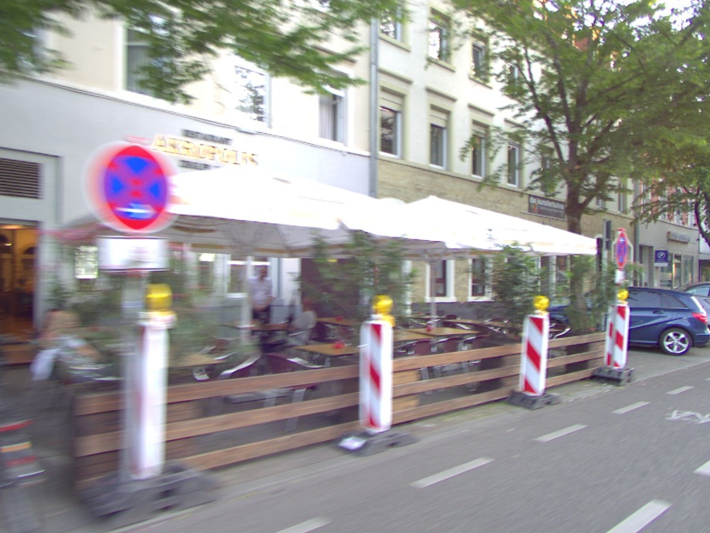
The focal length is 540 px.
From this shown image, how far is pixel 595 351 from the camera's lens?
935cm

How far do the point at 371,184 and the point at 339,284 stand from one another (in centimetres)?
901

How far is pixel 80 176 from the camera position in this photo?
9436 mm

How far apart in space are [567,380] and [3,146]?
9.93 metres

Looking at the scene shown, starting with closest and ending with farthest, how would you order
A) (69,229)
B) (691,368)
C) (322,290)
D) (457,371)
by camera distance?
(69,229), (322,290), (457,371), (691,368)

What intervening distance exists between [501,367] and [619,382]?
295 centimetres

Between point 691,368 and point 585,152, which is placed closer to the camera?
point 691,368

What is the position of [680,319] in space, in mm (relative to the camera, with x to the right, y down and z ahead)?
(7541, 1195, 13158)

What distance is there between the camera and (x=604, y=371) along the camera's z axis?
9.40 meters

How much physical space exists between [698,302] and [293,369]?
10086mm

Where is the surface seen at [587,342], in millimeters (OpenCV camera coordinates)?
(3894, 1243, 9393)

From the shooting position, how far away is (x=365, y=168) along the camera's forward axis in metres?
14.5

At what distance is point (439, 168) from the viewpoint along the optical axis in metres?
16.6

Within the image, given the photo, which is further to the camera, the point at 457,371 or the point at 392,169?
the point at 392,169

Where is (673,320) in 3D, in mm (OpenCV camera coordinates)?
(7408, 1224, 13173)

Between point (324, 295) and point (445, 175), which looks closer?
point (324, 295)

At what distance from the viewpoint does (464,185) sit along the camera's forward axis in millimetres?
17620

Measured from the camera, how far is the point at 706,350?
13.4 m

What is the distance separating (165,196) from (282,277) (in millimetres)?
8781

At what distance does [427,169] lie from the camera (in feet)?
53.5

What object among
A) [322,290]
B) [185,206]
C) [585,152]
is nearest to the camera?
[185,206]

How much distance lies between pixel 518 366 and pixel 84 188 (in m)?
7.83

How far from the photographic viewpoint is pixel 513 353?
748cm
